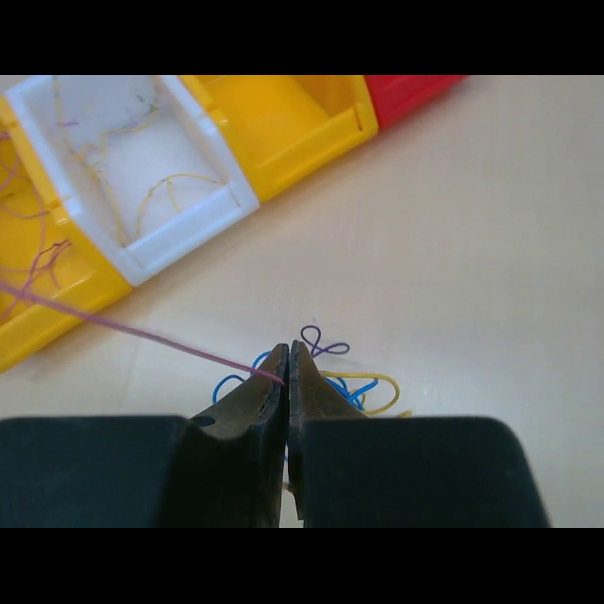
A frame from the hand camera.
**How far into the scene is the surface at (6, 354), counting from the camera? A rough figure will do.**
~11 inches

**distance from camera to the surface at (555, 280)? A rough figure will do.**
~11 inches

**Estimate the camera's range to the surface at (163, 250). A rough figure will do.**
~11 inches

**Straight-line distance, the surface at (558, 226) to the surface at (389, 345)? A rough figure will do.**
~7 inches

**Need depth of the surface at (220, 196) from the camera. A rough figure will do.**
~11 inches

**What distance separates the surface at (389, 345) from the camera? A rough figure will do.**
~11 inches

